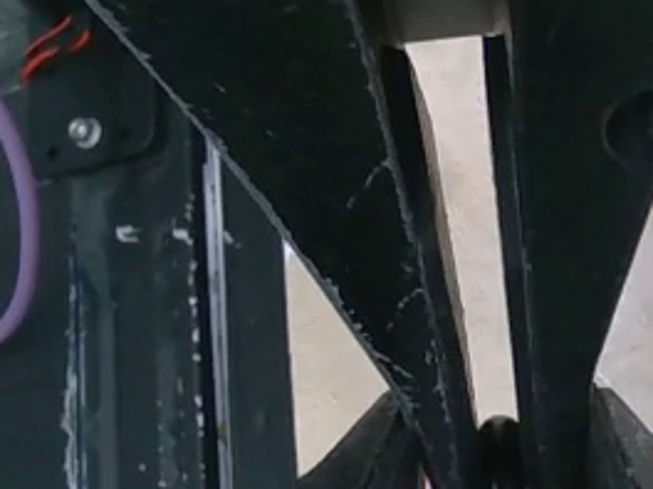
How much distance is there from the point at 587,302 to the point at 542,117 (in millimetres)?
29

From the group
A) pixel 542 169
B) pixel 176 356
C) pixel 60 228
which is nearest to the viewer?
pixel 542 169

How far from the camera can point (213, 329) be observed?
0.41m

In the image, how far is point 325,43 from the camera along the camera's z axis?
0.246 feet

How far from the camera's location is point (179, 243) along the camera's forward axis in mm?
427

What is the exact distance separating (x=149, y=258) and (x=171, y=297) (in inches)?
0.84

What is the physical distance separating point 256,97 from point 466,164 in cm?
29.3

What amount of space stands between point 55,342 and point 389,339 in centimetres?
35.9

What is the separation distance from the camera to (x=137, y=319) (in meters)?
0.43

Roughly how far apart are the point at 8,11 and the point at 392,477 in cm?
41.3

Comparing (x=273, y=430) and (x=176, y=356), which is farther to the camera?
(x=176, y=356)

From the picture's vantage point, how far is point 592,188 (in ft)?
0.32

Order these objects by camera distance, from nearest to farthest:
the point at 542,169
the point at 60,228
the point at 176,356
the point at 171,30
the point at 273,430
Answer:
the point at 171,30 → the point at 542,169 → the point at 273,430 → the point at 176,356 → the point at 60,228

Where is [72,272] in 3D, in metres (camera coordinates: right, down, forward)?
(-0.108, 0.013, 0.450)

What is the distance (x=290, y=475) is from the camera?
38.2 cm

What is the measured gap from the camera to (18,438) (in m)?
0.45

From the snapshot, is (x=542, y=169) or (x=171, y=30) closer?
(x=171, y=30)

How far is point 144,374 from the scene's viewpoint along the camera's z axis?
421 millimetres

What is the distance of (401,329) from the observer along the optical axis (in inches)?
4.22

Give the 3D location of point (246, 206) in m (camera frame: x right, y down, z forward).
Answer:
(-0.032, -0.015, 0.419)

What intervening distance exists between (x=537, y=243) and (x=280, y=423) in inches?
11.72

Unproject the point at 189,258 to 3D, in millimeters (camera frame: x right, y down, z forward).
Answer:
(-55, 6, 424)
